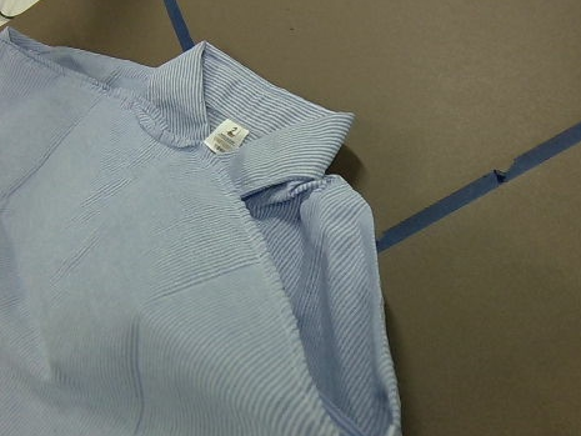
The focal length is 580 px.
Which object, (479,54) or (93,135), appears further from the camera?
(93,135)

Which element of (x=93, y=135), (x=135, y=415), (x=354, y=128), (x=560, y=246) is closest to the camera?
(x=560, y=246)

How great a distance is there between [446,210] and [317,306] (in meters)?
0.085

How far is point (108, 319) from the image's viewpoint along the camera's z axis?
313 millimetres

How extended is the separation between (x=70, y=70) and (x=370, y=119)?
10.22 inches

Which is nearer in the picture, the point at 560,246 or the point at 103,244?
the point at 560,246

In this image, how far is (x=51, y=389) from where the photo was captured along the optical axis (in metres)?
0.324

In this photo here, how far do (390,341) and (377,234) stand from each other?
6.1 cm

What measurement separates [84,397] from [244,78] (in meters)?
0.226

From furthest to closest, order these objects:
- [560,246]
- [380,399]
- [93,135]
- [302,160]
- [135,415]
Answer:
[93,135], [302,160], [135,415], [560,246], [380,399]

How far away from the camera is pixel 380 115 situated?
1.141 feet

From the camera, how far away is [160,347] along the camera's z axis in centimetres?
28.4

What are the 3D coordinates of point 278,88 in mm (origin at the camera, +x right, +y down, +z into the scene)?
(-8, -86, 385)

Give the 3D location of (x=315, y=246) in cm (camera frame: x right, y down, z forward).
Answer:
(1.3, 1.5, 29.7)

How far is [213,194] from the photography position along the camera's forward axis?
13.18 inches

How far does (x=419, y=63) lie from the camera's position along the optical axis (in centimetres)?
35.5

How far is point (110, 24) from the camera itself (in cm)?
50.2

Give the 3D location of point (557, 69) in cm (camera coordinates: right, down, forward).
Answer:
(14.8, -8.3, 31.4)

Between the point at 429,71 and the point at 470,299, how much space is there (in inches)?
5.86

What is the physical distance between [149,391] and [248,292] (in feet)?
0.229

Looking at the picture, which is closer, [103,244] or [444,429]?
[444,429]

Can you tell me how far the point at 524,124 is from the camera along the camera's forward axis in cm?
30.6

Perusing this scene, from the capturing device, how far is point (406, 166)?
32.3cm
